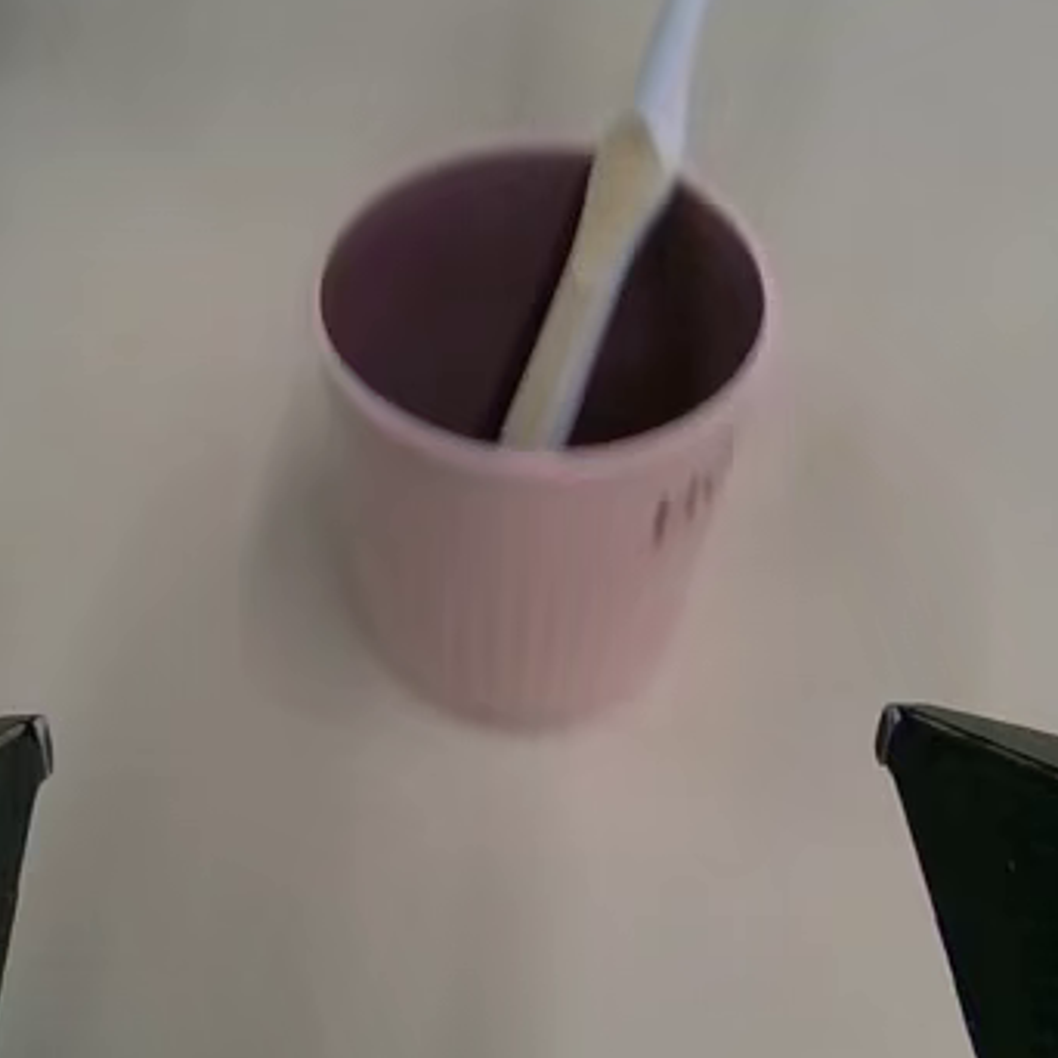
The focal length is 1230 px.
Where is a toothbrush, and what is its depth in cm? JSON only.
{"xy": [638, 156], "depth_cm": 20.5}
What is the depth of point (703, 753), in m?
0.251
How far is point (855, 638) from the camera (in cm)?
26.1
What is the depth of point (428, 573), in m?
0.218
